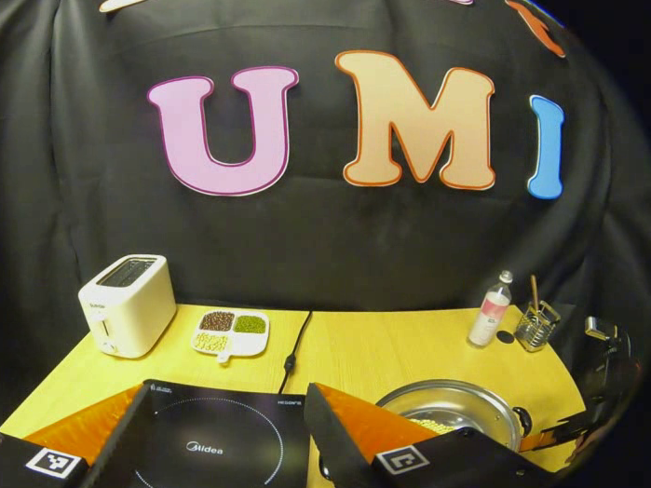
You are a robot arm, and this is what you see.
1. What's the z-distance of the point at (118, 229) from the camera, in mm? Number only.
580
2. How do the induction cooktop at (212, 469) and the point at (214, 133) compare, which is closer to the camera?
induction cooktop at (212, 469)
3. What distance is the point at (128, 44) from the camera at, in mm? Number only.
412
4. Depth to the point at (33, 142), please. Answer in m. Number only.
0.404
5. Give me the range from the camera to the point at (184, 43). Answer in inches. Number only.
16.9
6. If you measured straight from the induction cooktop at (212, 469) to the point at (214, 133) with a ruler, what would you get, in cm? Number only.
62.4
